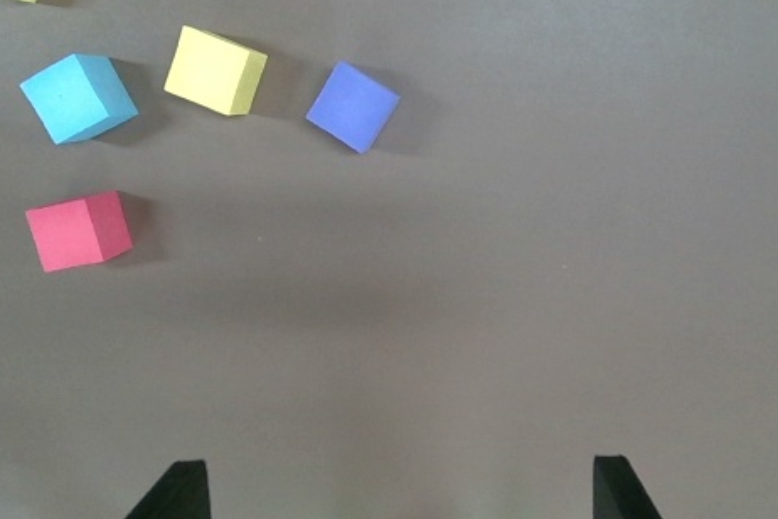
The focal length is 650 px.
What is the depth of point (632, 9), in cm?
60.9
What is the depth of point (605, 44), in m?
0.616
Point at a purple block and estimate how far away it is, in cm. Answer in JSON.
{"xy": [352, 105], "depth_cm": 57.5}
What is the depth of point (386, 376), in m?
0.693
